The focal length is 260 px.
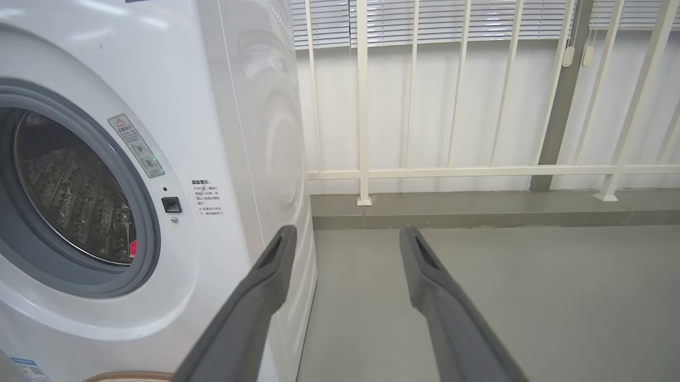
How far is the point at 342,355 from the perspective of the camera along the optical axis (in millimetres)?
670

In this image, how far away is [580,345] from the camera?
638 millimetres

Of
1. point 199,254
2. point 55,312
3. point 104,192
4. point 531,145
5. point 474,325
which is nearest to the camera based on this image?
point 474,325

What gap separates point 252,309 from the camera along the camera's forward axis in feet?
0.238

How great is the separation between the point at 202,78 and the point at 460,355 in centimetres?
32.6

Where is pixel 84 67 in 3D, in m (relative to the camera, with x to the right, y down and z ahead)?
(-0.291, -0.166, 0.282)

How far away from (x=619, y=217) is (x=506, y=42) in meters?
0.950

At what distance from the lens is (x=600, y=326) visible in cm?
68.6

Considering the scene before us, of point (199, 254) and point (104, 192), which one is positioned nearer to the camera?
point (199, 254)

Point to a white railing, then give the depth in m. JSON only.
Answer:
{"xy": [456, 107], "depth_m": 1.171}

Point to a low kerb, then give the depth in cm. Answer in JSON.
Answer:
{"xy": [477, 209], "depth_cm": 124.2}

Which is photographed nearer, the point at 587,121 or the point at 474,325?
the point at 474,325

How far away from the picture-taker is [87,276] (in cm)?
45.8

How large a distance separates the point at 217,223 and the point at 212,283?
10.3cm

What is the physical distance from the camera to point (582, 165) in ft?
4.005

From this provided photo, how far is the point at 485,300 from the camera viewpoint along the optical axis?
32.15 inches

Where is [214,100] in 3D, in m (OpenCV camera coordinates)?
(-0.137, -0.124, 0.284)

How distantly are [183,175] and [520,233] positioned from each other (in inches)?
52.46

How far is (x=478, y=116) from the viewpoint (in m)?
1.225
